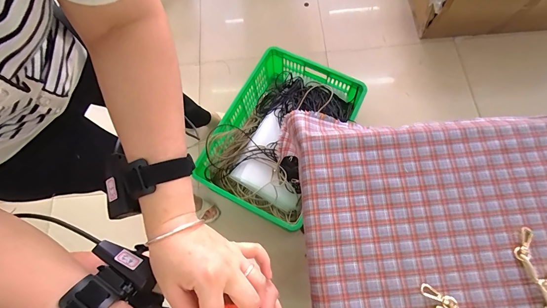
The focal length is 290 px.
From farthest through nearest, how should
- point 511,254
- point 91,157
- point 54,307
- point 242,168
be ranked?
1. point 242,168
2. point 91,157
3. point 511,254
4. point 54,307

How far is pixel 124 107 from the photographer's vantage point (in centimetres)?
28.8

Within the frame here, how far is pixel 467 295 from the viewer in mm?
346

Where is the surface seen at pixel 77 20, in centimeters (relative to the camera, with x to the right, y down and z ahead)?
(-18.2, -12.4, 27.1)

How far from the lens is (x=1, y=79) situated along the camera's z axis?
219 mm

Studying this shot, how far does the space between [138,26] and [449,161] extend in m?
0.410

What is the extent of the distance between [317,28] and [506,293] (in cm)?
148.1

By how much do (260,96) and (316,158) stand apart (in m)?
0.972

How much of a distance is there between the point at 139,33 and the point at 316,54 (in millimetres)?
1390

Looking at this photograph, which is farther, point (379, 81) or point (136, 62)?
point (379, 81)

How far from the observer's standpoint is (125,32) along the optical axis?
27.4 centimetres

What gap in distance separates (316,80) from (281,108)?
0.223 meters

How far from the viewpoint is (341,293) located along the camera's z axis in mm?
347

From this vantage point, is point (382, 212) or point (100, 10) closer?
point (100, 10)

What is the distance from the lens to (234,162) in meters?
1.105

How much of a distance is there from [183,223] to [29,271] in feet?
0.431

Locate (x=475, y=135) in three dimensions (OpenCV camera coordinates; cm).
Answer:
(28.3, -2.5, 40.8)

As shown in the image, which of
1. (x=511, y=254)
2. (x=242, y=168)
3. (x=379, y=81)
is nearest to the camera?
(x=511, y=254)

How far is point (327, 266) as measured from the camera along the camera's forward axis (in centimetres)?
35.8

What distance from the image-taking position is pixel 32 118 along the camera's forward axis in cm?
37.9

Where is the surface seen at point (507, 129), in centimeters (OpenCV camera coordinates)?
(32.9, -3.5, 40.9)

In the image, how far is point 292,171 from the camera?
1036mm

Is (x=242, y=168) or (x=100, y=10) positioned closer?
(x=100, y=10)
